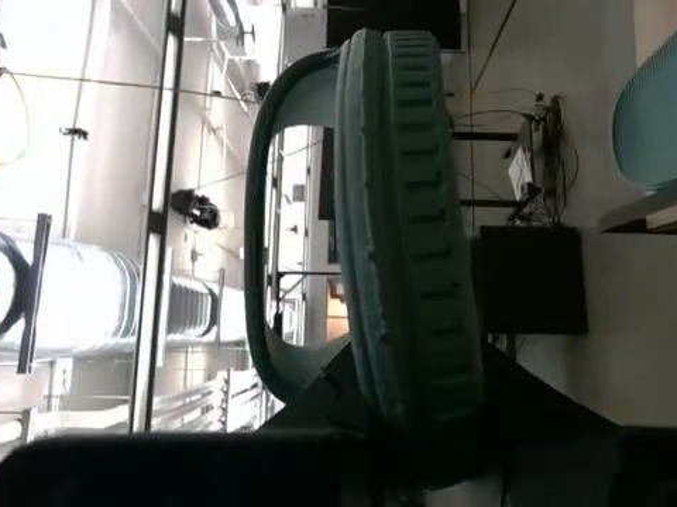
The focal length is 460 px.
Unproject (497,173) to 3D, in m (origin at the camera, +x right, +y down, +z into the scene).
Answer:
(1.241, -0.622, 3.497)

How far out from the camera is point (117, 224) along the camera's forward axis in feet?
11.45

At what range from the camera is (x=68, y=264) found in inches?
94.11

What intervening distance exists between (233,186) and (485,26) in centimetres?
309.5

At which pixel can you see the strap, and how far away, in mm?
(257, 226), 122 mm

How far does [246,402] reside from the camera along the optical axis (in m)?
5.29

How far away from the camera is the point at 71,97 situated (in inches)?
119.91

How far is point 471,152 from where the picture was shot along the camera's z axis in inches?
162.74

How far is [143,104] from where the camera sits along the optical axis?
3703 mm

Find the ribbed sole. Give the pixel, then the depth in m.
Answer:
(406, 240), 0.070 m

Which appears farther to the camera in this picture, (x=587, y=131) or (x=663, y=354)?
(x=587, y=131)

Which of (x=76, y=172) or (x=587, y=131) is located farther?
(x=76, y=172)

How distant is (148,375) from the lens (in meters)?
2.58

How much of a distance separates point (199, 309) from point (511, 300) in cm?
282.1

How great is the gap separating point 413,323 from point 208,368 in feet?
15.80

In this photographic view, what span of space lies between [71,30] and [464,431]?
12.185 ft

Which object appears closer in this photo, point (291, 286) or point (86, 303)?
point (86, 303)

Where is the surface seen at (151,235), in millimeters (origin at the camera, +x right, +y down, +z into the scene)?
(-1040, -98, 2622)

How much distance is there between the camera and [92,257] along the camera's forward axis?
2.62 metres
